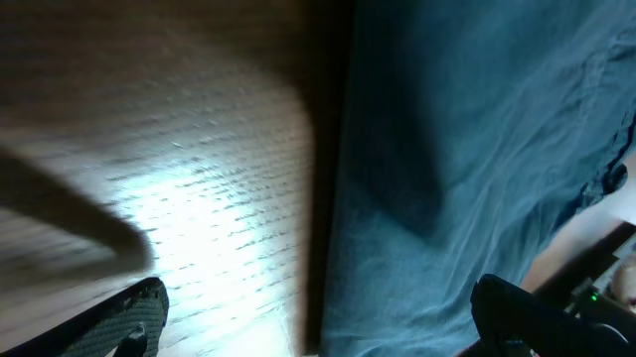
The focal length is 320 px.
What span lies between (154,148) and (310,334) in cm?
12.3

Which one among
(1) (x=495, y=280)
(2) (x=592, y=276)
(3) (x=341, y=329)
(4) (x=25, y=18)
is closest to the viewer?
(4) (x=25, y=18)

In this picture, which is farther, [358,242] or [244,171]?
[358,242]

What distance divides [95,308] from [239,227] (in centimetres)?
5.0

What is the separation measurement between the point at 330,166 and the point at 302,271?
5.0 centimetres

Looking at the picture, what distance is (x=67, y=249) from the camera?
8.7 centimetres

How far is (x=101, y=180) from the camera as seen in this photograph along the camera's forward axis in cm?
8.4

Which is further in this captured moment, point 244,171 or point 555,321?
point 244,171

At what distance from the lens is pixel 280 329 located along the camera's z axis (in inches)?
5.89

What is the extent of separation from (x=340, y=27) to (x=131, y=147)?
72mm

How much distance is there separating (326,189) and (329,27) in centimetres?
5.9

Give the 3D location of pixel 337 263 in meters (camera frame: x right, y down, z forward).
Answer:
(0.007, 0.035, 0.133)

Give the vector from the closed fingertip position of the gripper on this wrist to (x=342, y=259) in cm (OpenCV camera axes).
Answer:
(1.0, -0.1, 3.6)

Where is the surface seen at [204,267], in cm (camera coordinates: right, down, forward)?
(-4.1, 3.1, 11.3)

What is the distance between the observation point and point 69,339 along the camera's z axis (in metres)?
0.060

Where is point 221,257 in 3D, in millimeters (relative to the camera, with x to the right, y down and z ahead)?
(-36, 28, 115)

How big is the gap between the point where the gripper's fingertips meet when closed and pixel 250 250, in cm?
3.7

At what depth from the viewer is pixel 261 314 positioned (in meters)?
0.138

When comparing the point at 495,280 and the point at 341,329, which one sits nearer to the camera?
the point at 495,280

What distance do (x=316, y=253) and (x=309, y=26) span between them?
0.090 m

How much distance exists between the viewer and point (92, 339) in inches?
2.58

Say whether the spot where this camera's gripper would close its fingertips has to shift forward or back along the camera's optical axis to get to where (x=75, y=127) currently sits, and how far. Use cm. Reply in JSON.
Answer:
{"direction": "back", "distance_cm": 1.9}

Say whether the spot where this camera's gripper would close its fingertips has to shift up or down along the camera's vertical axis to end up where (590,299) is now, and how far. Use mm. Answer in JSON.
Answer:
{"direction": "down", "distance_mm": 114}

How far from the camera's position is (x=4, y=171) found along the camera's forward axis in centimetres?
7.3

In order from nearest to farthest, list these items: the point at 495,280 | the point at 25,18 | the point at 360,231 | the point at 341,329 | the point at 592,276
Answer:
1. the point at 25,18
2. the point at 495,280
3. the point at 360,231
4. the point at 341,329
5. the point at 592,276

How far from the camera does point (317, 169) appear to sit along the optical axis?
4.81 inches

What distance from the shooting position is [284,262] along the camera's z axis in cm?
13.3
